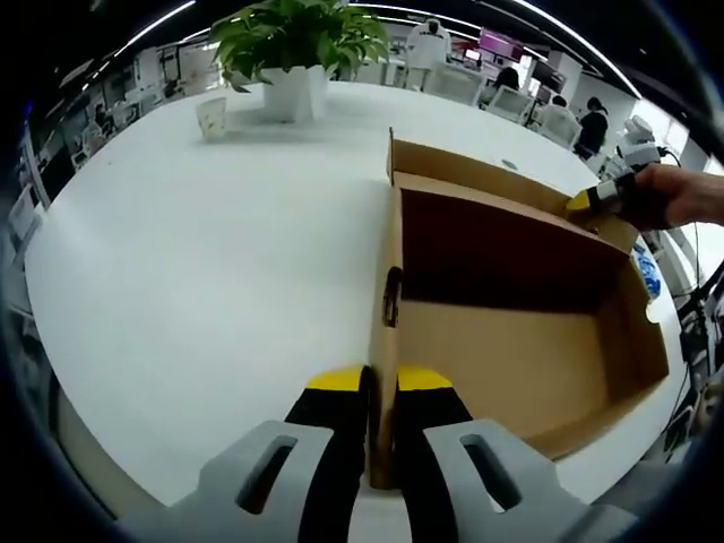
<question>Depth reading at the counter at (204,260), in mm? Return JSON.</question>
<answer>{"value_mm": 198}</answer>
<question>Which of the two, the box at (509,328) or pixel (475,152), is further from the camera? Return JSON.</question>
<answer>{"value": "pixel (475,152)"}</answer>
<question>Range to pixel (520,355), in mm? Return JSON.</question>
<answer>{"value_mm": 171}</answer>
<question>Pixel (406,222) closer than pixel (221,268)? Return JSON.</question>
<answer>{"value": true}</answer>
